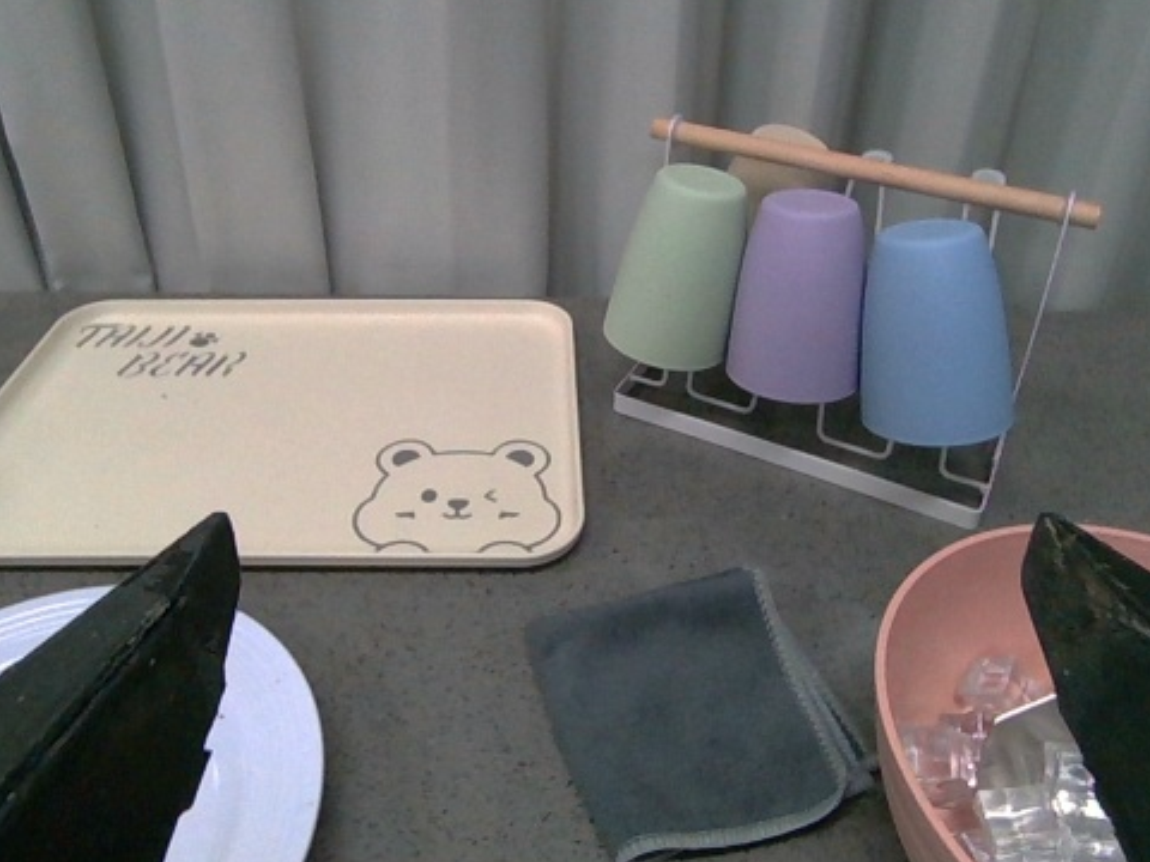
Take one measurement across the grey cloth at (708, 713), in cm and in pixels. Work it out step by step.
True size: about 12.2 cm
Edge pixels: (561, 751), (823, 685)
Size in the image = sqrt((823 - 561)^2 + (751 - 685)^2) = 270 px
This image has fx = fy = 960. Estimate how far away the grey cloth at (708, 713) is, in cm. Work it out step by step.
Distance = focal length * true size / size in the image = 960 * 12.2 / 270 = 43.4 cm
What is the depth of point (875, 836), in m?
0.376
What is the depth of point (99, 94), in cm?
69.3
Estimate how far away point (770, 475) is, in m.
0.581
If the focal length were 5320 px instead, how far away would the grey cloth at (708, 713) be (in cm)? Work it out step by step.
Distance = focal length * true size / size in the image = 5320 * 12.2 / 270 = 240.4 cm
